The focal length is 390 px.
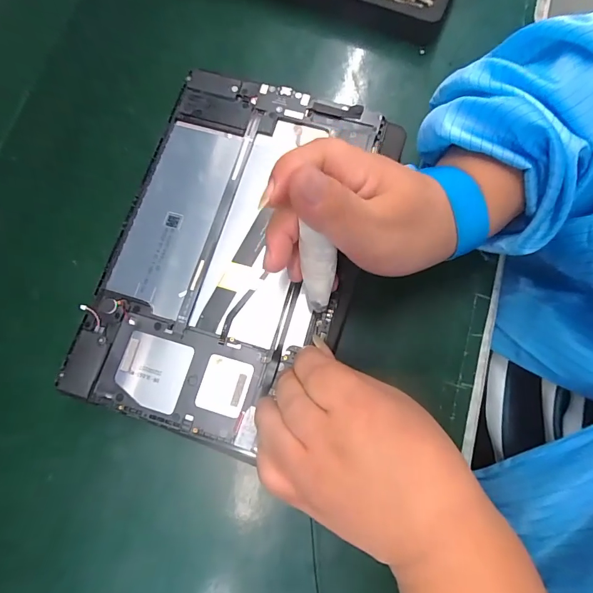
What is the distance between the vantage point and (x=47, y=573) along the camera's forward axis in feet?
0.77

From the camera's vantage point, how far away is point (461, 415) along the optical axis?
0.25 metres

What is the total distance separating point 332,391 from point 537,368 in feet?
0.45

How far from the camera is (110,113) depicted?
1.008ft

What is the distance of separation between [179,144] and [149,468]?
0.22 m

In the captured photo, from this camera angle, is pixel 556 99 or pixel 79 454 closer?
pixel 556 99

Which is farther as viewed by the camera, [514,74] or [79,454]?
[79,454]

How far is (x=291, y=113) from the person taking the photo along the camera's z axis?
0.27 m

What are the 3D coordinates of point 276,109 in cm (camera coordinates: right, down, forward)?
(-1.4, -13.3, 27.3)

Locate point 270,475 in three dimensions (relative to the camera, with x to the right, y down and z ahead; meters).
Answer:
(-0.013, 0.090, 0.194)

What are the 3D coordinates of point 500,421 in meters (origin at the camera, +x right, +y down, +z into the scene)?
(0.137, 0.083, 0.258)

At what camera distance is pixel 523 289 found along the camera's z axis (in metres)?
0.27

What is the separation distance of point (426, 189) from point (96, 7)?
335 millimetres

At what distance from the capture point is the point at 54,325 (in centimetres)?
27.0

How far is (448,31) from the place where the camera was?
1.065 feet

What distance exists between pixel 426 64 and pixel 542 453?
11.74 inches

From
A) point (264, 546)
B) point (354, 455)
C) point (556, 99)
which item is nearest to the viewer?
point (354, 455)

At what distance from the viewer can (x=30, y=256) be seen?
0.28 metres

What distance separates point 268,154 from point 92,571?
28.7cm

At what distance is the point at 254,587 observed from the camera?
0.745ft

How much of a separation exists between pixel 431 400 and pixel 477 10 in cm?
33.2

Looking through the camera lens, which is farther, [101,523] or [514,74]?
[101,523]

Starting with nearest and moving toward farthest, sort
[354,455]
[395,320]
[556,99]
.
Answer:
[354,455] < [556,99] < [395,320]
